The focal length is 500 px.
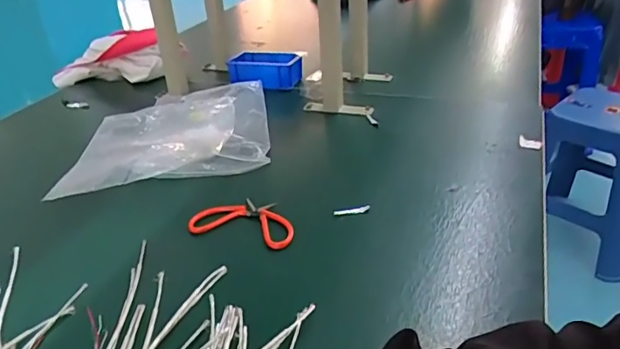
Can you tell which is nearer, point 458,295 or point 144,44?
point 458,295

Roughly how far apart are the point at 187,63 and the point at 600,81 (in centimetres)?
167.3

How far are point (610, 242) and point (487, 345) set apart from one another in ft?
4.651

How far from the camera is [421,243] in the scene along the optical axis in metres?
0.578

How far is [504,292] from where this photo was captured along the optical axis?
49.8 cm

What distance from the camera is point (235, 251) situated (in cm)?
58.2

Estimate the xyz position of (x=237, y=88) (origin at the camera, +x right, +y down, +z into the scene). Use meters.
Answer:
(-0.132, -0.157, 0.912)

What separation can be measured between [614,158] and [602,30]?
734mm

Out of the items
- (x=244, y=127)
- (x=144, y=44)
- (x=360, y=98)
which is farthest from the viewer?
(x=144, y=44)

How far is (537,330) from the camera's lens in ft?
1.191

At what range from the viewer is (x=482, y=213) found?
60.7 centimetres

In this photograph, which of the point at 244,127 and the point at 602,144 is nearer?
the point at 244,127

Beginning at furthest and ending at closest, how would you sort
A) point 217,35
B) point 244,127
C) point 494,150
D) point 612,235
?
point 612,235
point 217,35
point 244,127
point 494,150

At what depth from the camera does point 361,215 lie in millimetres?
634

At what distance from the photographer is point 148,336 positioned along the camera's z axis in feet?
1.544

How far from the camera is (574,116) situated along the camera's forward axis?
139.1 cm

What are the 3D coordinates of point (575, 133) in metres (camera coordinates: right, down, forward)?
(0.728, -0.111, 1.366)

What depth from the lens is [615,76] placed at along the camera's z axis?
204.0 centimetres

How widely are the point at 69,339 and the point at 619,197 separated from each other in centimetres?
154.9

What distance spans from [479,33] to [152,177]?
4.813ft

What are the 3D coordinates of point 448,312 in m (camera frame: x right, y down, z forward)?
(0.133, 0.133, 0.480)

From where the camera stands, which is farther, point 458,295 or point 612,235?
point 612,235

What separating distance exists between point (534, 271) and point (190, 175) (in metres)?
0.460
